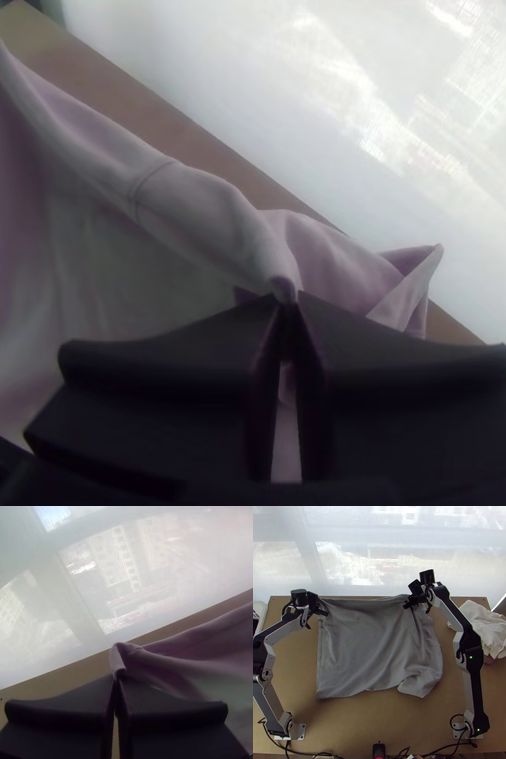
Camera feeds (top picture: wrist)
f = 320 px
Operator: Let me know whether the shirt at (x=75, y=214) is farther from the camera than 3in.
Robot: Yes
Operator: By what amount is the point at (x=120, y=36) deeper than the point at (x=75, y=95)? (Unit: inches) No need to be exact. Just the number.
Robot: 14
Operator: Say the depth of the point at (x=488, y=149). (Unit: inches) No need to be exact. Just the number.
Robot: 11
Operator: Which of the point at (x=53, y=28) or the point at (x=272, y=184) is the shorter distance from the camera?
Robot: point at (x=272, y=184)
Operator: What is the distance between the camera and the point at (x=409, y=132)? (Unit: inches) No need to be exact. Just the number.
Robot: 14
Operator: What's the camera depth reading for the point at (x=380, y=81)? (Unit: inches) No need to be exact. Just the number.
Robot: 13
